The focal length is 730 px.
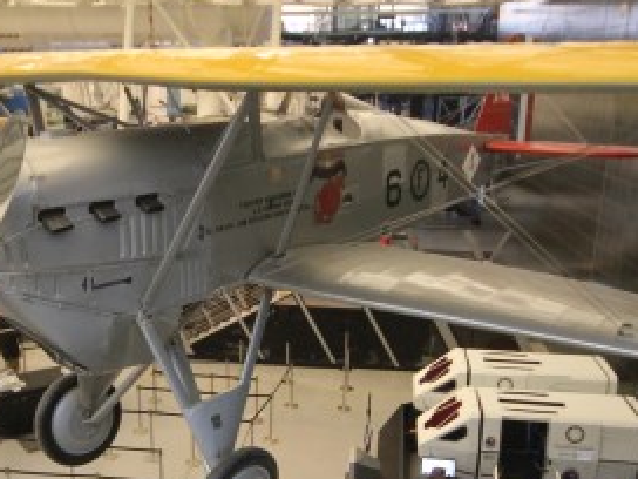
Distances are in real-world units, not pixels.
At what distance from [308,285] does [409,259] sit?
2.80 feet

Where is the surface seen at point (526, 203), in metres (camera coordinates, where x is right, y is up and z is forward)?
(4.92, 0.81, 18.12)

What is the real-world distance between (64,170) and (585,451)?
5928 mm

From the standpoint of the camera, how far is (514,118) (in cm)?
1553

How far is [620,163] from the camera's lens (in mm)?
11504

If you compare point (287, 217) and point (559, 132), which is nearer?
point (287, 217)

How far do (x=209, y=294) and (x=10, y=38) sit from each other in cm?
2289

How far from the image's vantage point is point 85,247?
4154 mm

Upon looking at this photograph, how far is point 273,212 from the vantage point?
17.2 ft

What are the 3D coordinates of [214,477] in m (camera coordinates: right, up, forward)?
(-0.66, -1.50, 4.44)

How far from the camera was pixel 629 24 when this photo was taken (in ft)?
41.1

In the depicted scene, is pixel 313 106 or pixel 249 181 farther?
pixel 313 106

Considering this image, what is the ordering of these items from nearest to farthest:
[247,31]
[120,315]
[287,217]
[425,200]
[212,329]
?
[120,315], [287,217], [425,200], [212,329], [247,31]

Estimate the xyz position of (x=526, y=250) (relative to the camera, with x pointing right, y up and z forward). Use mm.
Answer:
(4756, -299, 17401)

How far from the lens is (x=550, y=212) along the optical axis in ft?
52.4

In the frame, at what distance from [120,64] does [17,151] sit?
85 centimetres

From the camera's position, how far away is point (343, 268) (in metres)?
4.95

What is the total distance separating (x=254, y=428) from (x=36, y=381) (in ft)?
10.3

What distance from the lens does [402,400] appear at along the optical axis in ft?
35.7

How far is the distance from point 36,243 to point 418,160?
4.18 meters

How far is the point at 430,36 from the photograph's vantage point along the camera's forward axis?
36.2m

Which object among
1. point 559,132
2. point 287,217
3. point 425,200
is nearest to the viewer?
point 287,217
